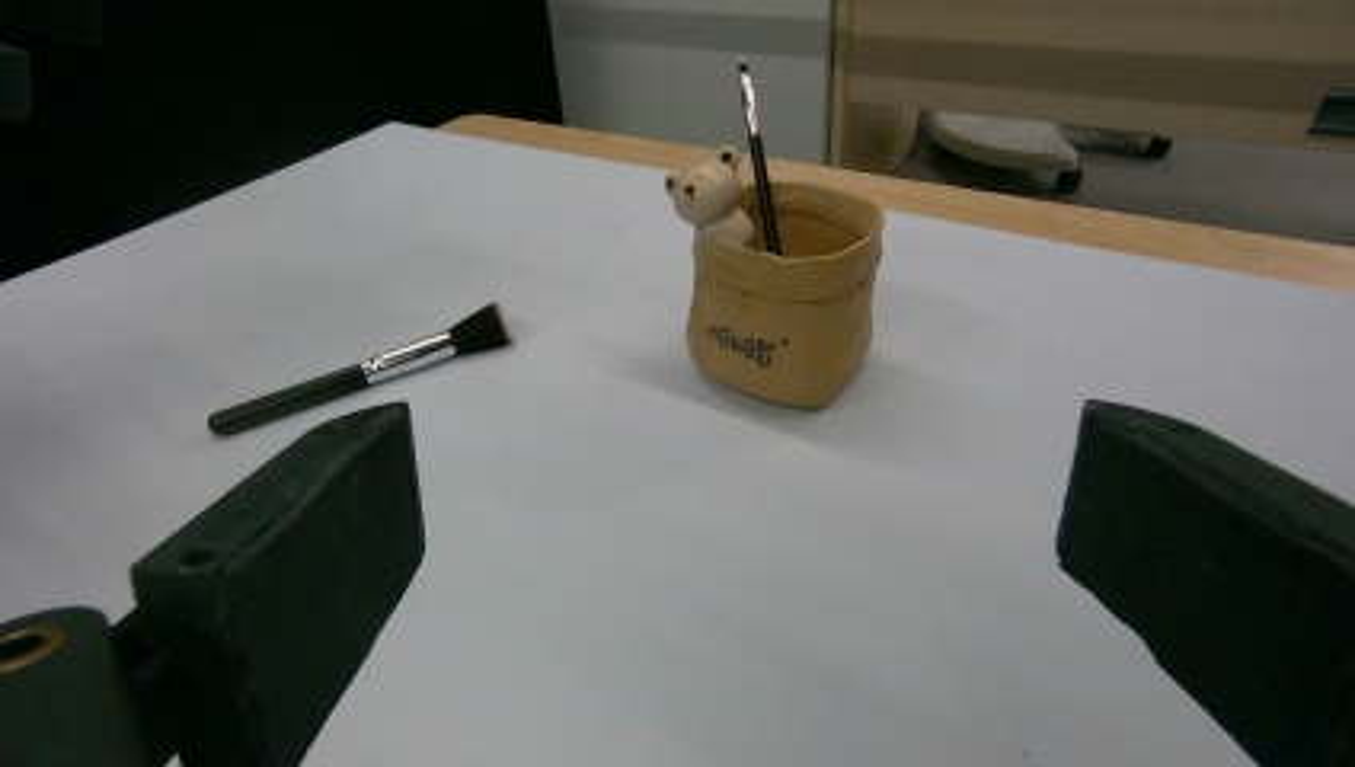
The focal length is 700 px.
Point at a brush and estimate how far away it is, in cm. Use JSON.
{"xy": [477, 333], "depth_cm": 35.9}
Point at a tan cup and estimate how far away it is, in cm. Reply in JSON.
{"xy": [778, 321], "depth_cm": 27.8}
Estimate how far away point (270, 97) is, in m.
1.312
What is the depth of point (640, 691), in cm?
21.4
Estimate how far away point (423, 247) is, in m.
0.467
